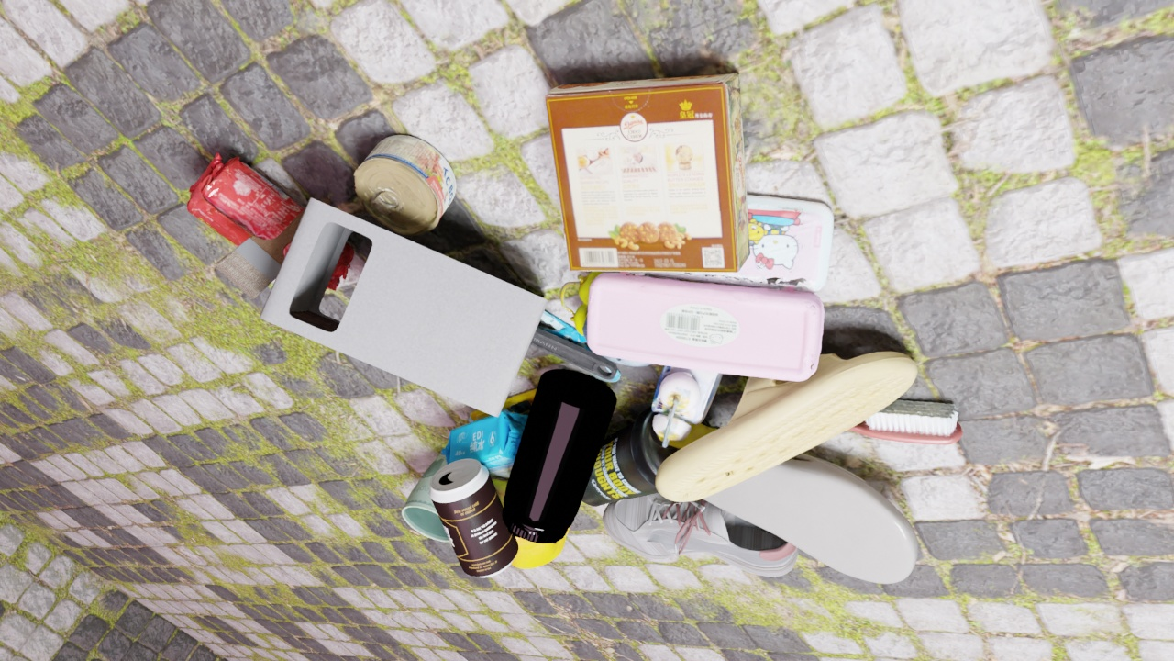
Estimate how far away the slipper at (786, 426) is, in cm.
78.1
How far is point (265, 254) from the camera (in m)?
0.81
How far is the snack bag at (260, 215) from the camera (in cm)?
86.3
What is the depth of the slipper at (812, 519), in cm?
91.1
